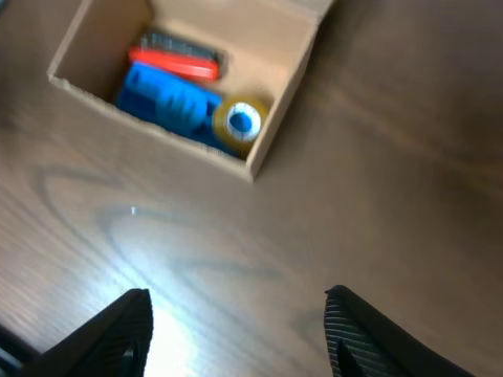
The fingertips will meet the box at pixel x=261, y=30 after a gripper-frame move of 22mm to the right, 72mm up and 279mm forward.
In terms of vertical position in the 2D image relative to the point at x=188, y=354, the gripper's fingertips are further up.
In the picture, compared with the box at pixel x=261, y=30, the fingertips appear lower.
